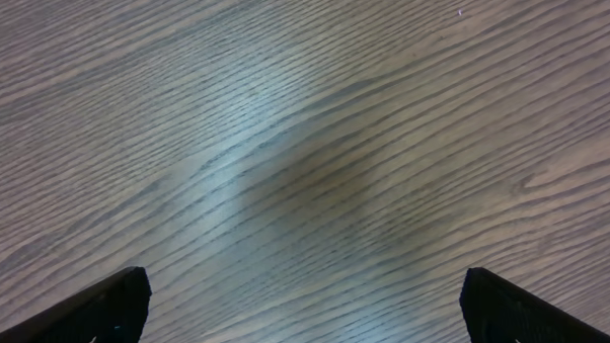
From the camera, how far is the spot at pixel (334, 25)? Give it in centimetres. 23.1
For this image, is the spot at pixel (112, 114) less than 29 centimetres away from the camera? yes
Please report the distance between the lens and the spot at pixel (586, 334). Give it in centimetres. 5.9
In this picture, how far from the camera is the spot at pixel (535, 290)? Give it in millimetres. 262
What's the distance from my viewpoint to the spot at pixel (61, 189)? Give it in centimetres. 23.4
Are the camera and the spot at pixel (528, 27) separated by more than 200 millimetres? yes
